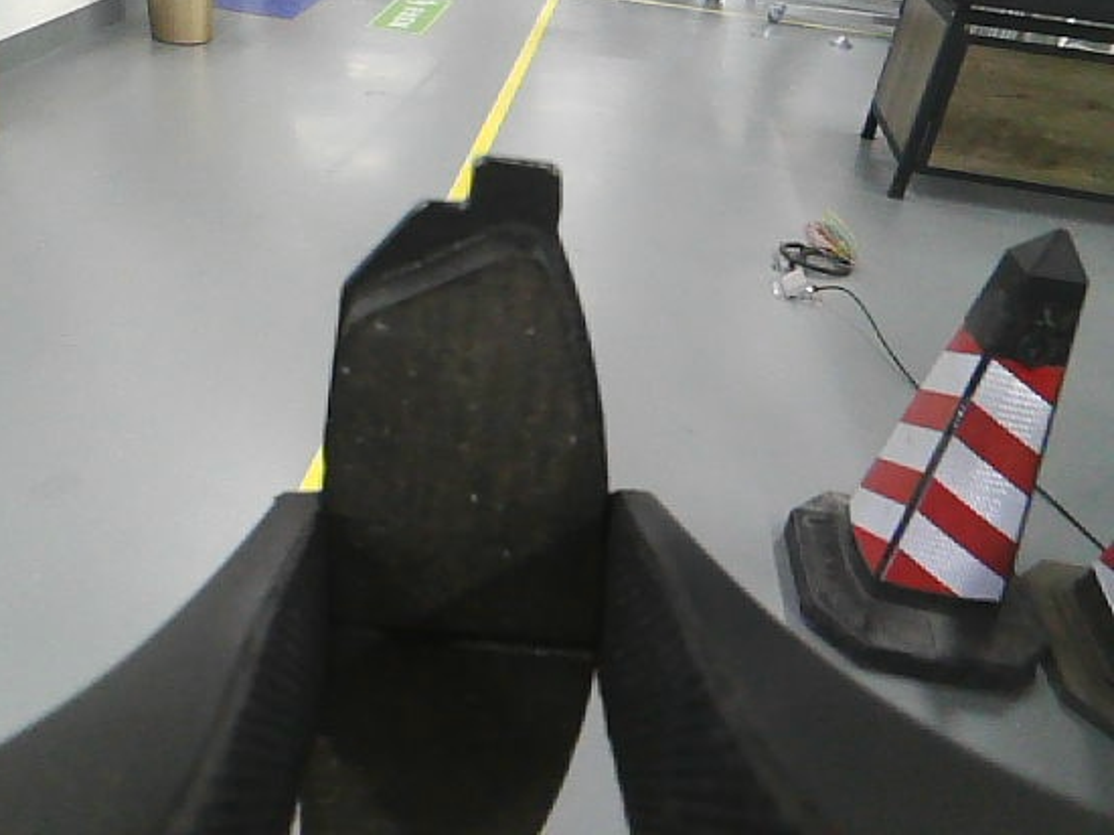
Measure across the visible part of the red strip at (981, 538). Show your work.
Physical size ≈ 17.4 cm
Edge pixels: (925, 495), (1013, 563)
Apparent size = sqrt((1013 - 925)^2 + (563 - 495)^2) = 111 px
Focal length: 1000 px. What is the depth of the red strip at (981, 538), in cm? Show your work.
Depth = focal length * physical size / apparent size = 1000 * 17.4 / 111 = 156.8 cm
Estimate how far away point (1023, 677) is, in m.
1.518
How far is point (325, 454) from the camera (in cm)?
11.8
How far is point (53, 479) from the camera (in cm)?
170.2
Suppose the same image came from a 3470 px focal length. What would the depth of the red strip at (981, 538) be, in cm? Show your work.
Depth = focal length * physical size / apparent size = 3470 * 17.4 / 111 = 543.9 cm
